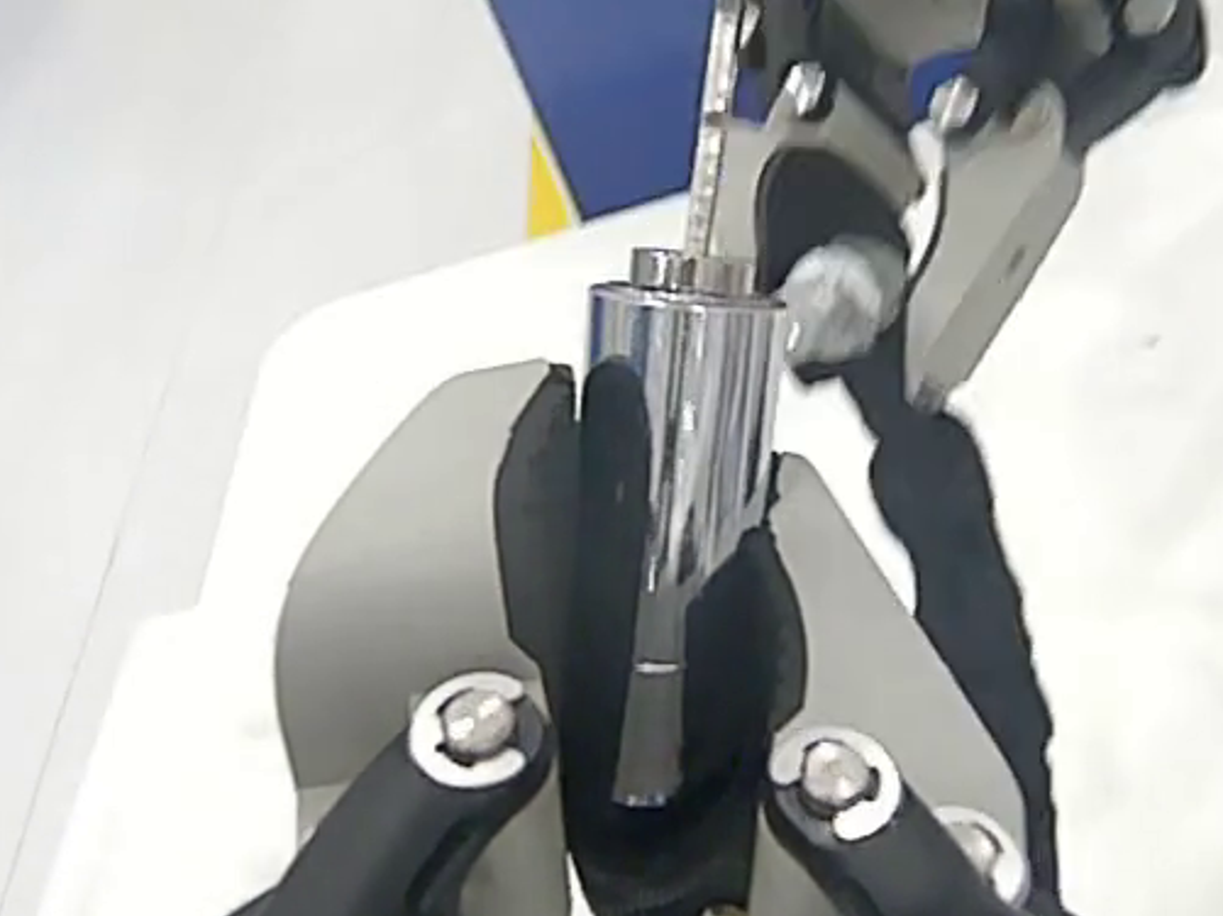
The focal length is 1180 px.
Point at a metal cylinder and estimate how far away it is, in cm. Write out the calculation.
Location: (689, 328)
Endpoints: (668, 799), (691, 255)
Size in the image = √((691 - 668)² + (799 - 255)²) = 544 px
Actual size ≈ 5.4 cm
Depth = focal length × actual size / size in the image = 1180 × 5.4 / 544 = 11.7 cm
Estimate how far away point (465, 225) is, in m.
1.893
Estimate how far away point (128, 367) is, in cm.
191.1
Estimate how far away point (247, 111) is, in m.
2.407
